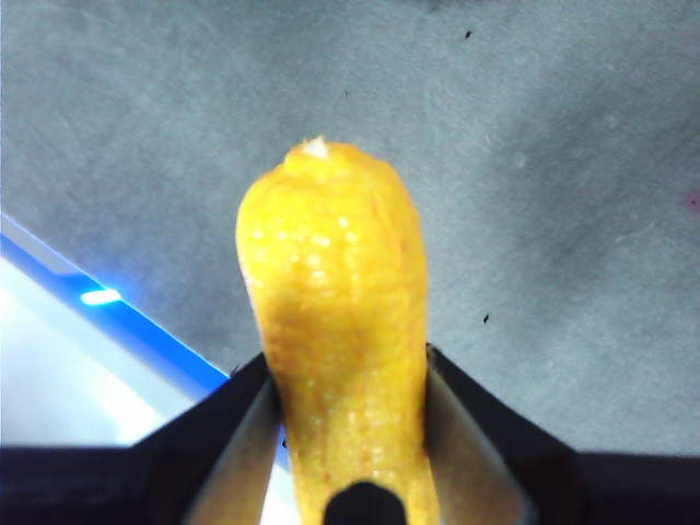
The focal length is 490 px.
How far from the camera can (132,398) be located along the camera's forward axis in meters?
0.334

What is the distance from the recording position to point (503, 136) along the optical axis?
0.287m

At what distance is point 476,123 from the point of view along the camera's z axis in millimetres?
288

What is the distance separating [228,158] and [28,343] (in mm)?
188

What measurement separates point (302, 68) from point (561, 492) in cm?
27.9

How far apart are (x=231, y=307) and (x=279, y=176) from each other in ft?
0.765

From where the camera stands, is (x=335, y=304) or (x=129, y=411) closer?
(x=335, y=304)

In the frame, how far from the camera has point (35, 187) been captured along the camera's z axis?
12.57 inches

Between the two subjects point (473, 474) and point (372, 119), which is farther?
point (372, 119)

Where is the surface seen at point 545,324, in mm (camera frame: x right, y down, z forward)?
(113, 38, 299)

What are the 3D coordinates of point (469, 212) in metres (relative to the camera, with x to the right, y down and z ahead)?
(0.066, -0.029, 0.295)

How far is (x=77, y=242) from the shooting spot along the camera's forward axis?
32.2cm

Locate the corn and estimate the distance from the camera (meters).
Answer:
(338,318), 0.095 meters

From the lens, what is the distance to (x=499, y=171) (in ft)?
0.951

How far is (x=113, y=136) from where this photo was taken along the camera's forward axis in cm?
31.0

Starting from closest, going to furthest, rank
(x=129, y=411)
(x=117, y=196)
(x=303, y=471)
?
(x=303, y=471)
(x=117, y=196)
(x=129, y=411)

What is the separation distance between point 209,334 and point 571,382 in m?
0.229

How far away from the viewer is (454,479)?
100mm
